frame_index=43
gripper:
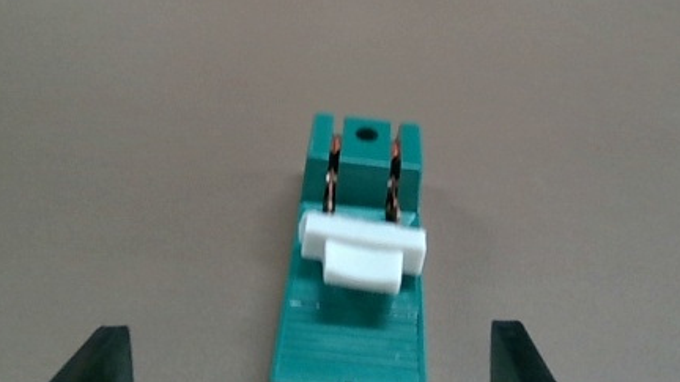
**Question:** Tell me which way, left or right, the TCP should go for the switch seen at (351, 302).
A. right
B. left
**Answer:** A

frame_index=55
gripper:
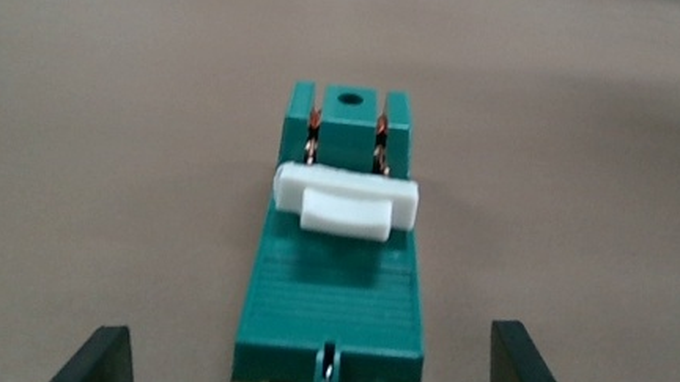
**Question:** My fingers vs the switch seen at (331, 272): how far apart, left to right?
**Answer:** right by 0.005 m

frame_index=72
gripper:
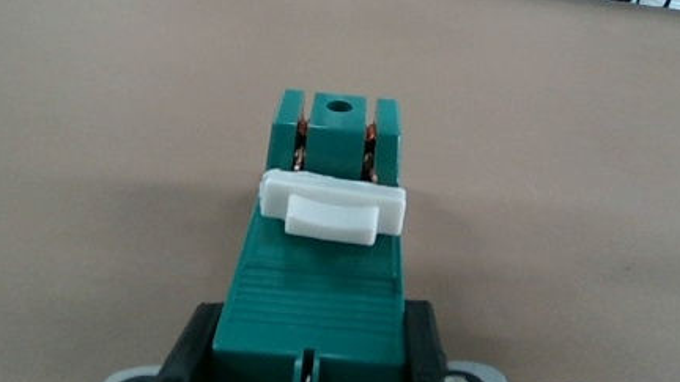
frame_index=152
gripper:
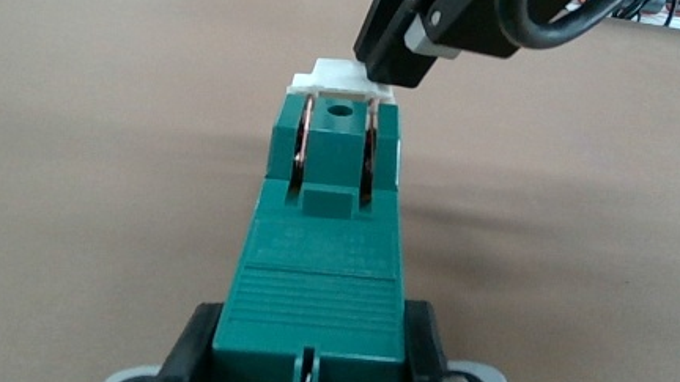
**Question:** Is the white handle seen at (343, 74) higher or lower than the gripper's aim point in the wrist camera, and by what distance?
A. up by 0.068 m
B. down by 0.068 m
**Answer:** A

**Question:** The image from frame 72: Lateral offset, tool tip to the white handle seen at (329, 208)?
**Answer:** right by 0.005 m

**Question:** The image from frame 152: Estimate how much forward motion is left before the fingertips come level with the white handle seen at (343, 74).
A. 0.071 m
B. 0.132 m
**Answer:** A

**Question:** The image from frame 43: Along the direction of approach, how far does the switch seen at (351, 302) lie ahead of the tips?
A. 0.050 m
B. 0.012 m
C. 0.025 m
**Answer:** B

